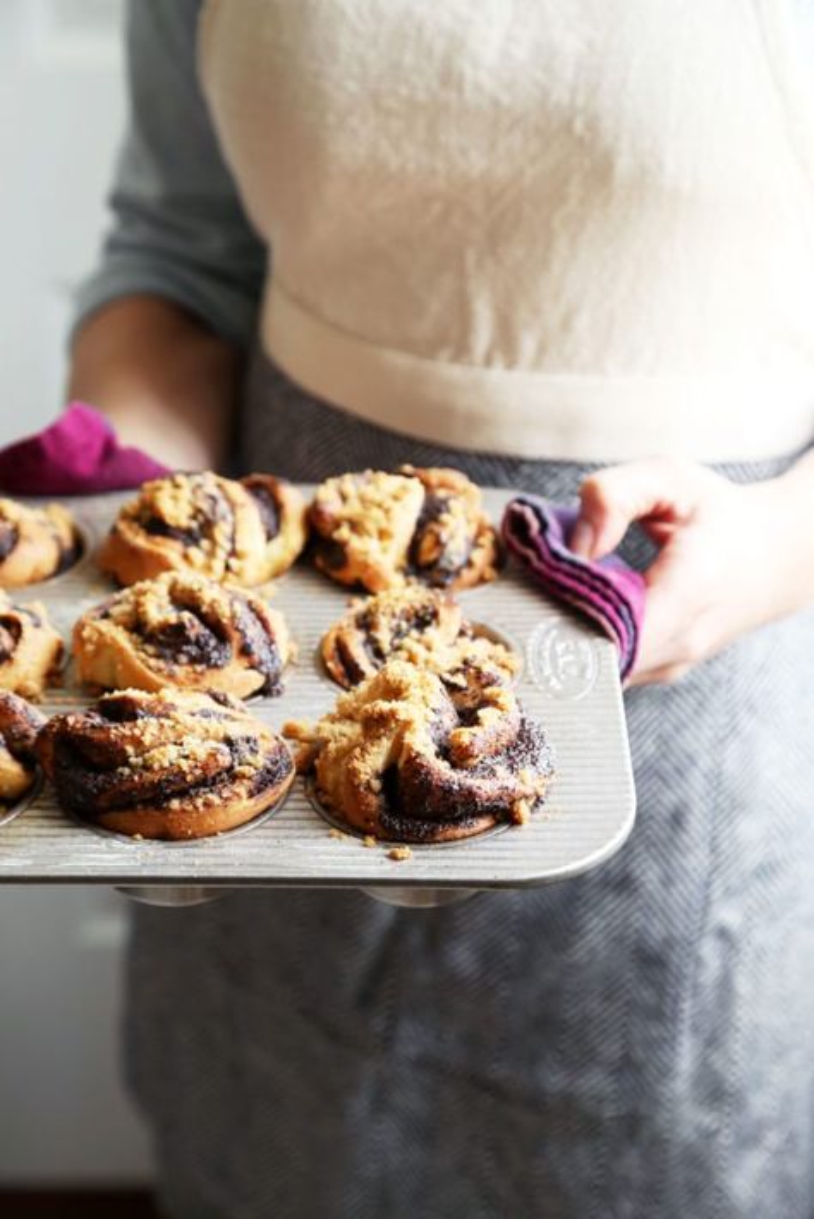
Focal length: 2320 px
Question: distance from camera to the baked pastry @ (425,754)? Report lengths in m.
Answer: Approximately 0.763 m.

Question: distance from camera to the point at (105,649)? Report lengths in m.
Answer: Approximately 0.815 m.

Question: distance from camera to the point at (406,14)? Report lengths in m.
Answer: Approximately 0.887 m.

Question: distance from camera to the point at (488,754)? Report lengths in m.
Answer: Approximately 0.767 m.

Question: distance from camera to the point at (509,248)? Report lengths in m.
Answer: Approximately 0.907 m.

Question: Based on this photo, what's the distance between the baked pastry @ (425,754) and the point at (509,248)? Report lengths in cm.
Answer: Approximately 24.0 cm.

